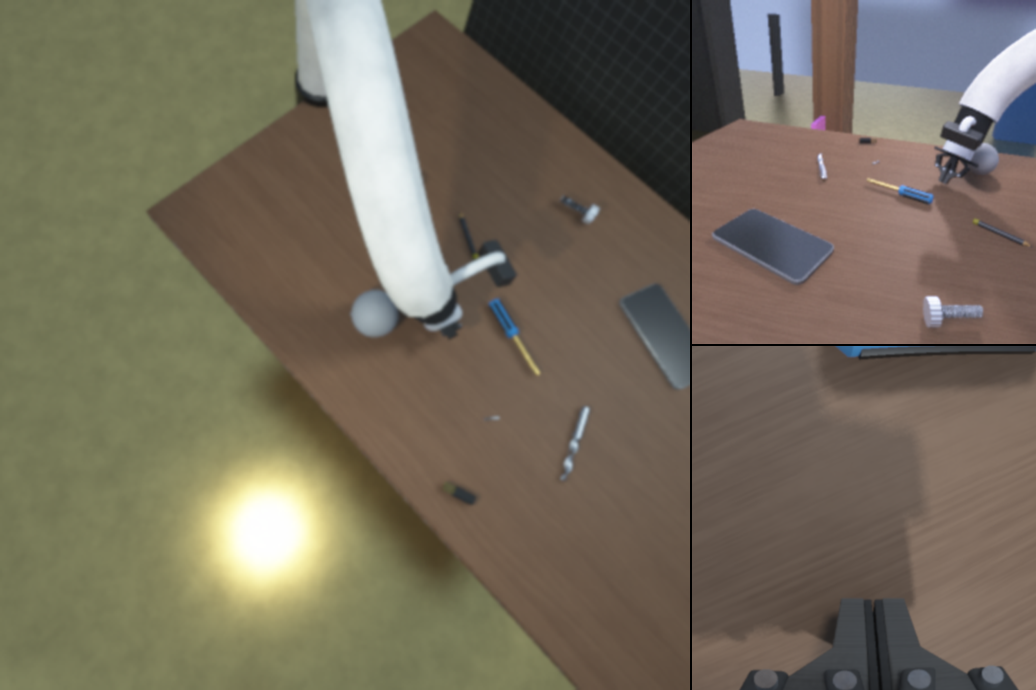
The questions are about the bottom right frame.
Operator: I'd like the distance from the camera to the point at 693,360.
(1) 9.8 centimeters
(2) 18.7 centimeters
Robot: 1
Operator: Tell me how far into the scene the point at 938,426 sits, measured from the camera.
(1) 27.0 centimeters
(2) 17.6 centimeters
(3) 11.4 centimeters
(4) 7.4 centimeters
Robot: 3
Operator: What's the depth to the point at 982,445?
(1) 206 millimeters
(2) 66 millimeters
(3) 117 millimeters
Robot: 3
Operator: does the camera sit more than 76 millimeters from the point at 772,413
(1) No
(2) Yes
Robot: 2
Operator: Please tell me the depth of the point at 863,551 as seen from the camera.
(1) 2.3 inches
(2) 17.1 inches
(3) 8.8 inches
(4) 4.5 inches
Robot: 4
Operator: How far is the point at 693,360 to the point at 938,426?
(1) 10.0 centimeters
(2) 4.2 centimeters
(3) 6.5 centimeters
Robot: 3
